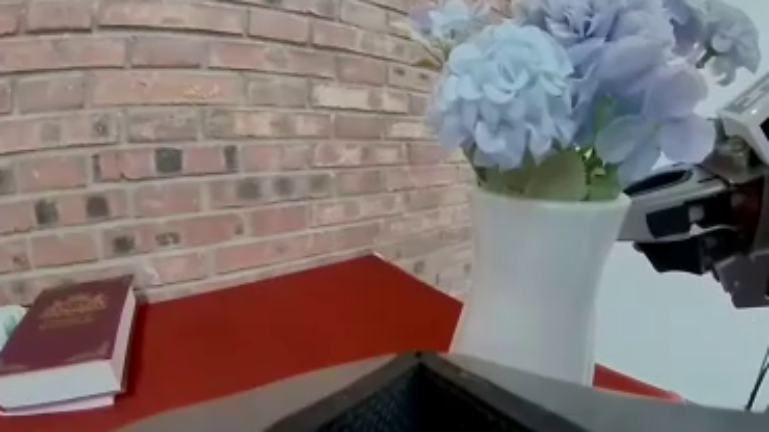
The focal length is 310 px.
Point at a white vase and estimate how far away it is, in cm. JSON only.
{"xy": [541, 254], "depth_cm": 11.6}
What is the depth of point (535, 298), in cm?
12.2
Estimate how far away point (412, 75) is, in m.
0.698
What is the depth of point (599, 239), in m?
0.112
